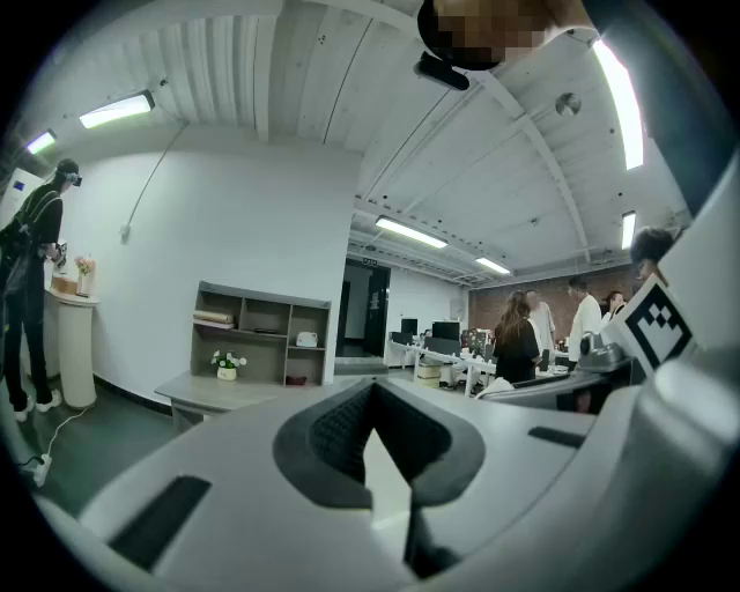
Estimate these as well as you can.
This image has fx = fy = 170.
Depth estimate for the spot at (250,273), please. In m, please.
~1.01 m.
Depth estimate for the spot at (461,337), please. In m, please.
~2.32 m.
Determine whether the spot at (306,201) or the spot at (371,289) is closer to the camera.
The spot at (306,201).
how far away is the spot at (459,191) from the camera in this shot
In m, please.
~1.79 m.
